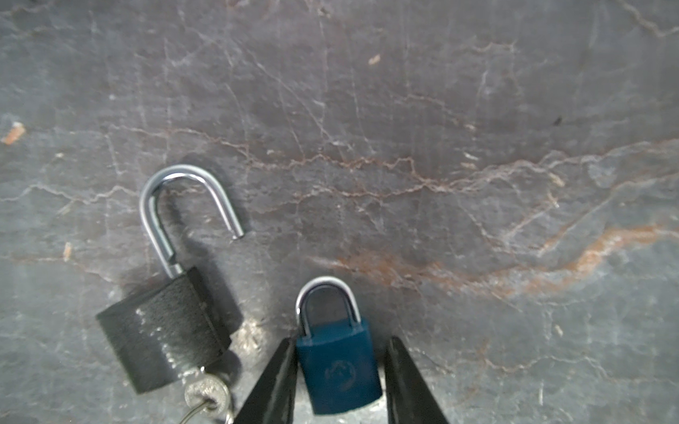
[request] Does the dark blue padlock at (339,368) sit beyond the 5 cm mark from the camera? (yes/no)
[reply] yes
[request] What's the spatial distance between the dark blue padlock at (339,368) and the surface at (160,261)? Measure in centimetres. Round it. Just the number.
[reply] 7
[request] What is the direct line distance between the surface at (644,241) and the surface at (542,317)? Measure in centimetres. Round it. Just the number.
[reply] 4
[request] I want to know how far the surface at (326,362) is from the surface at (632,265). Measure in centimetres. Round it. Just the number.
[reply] 11
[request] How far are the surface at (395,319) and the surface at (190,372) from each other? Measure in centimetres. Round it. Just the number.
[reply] 7
